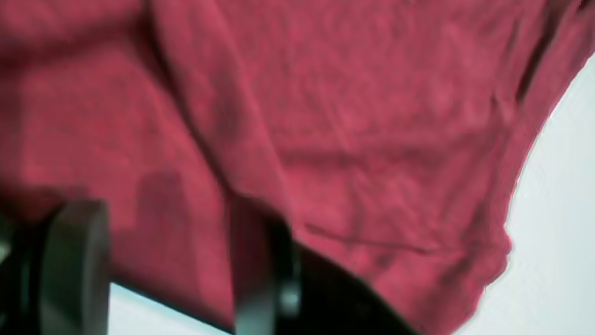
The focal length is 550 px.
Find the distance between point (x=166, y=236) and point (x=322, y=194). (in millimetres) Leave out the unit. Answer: 63
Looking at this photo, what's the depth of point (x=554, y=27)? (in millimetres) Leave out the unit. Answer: 283
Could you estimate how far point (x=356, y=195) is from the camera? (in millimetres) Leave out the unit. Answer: 193
